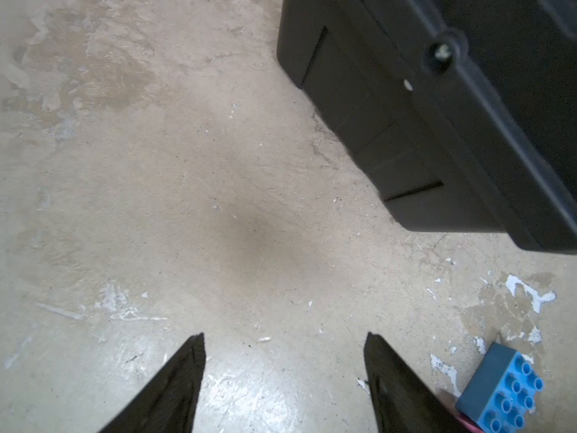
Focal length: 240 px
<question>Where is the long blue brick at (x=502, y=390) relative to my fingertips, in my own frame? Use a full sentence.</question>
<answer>The move that takes the tool tip to the long blue brick at (x=502, y=390), in its own frame, is 16.4 cm right, 11.0 cm down and 4.6 cm forward.</answer>
